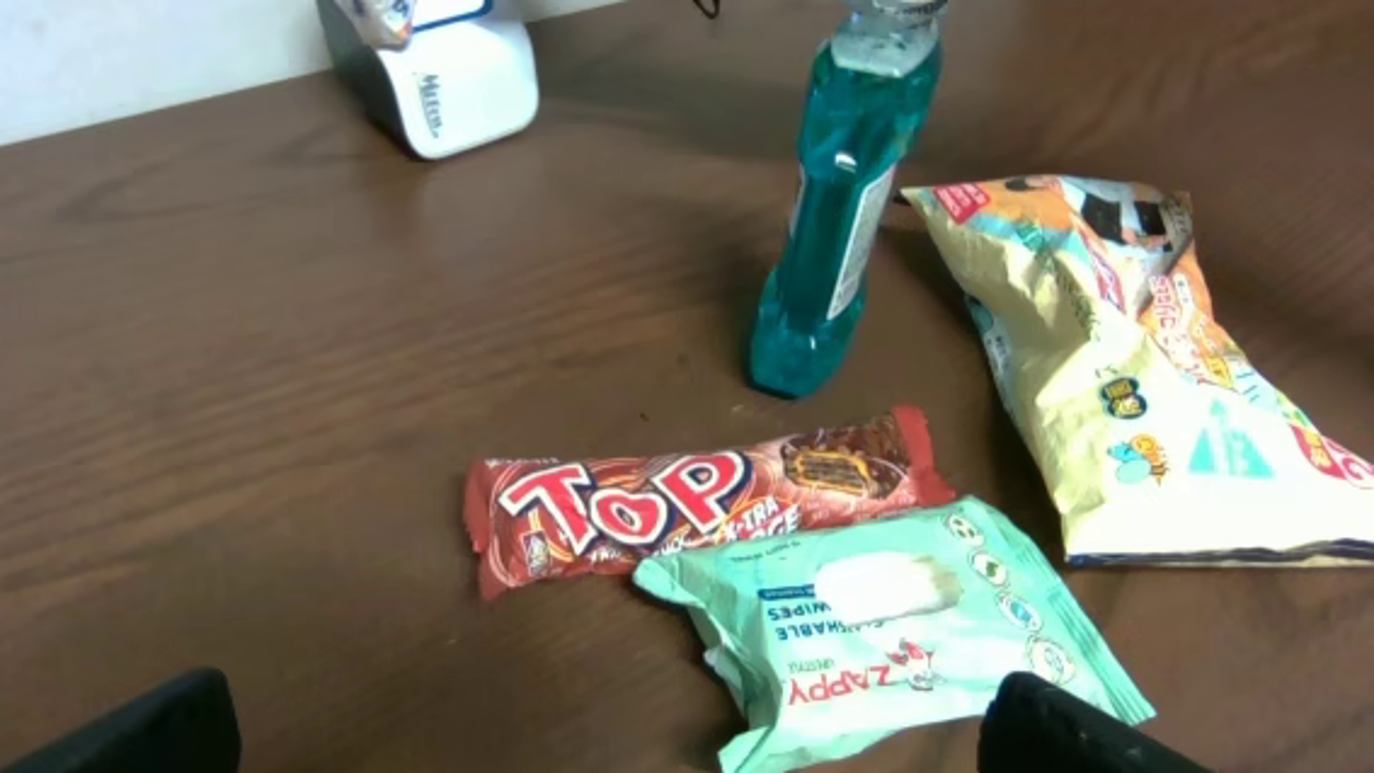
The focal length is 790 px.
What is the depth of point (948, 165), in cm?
45.7
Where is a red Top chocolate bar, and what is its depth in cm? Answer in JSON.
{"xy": [563, 519], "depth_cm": 25.6}
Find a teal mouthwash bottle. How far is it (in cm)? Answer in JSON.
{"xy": [876, 64], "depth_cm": 23.2}
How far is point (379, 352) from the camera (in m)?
0.339
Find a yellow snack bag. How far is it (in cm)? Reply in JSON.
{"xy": [1198, 476], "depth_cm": 24.4}
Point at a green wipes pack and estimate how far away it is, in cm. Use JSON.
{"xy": [871, 621], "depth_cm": 21.8}
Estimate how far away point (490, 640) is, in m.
0.250
